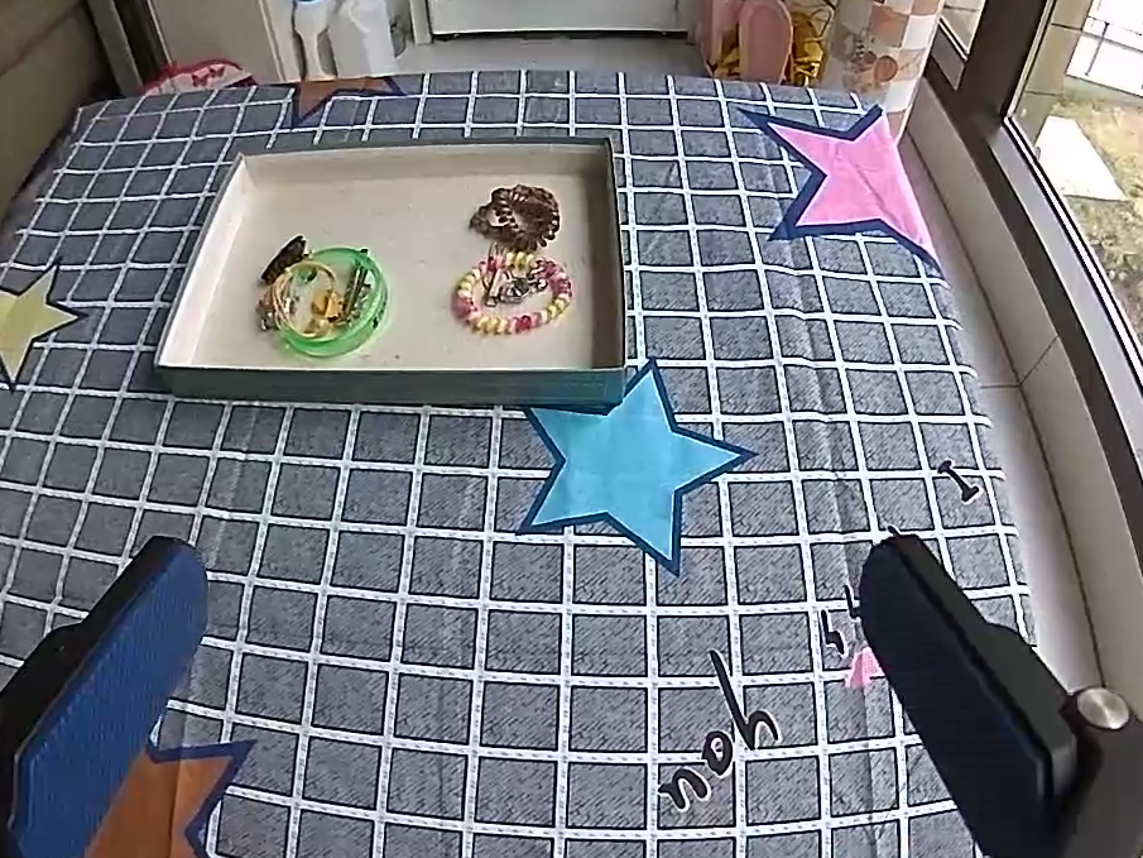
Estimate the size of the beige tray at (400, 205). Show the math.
True size ≈ 30.2 cm
Edge pixels: (186, 272), (623, 272)
Size in pixels = 623 − 186 = 437 px
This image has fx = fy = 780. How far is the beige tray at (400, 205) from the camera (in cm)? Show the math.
Depth = focal length × true size / size in pixels = 780 × 30.2 / 437 = 53.9 cm
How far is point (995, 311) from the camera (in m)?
1.172
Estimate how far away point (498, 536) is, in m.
0.406
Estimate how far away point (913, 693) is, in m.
0.088
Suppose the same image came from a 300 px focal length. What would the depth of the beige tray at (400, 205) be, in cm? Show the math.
Depth = focal length × true size / size in pixels = 300 × 30.2 / 437 = 20.7 cm
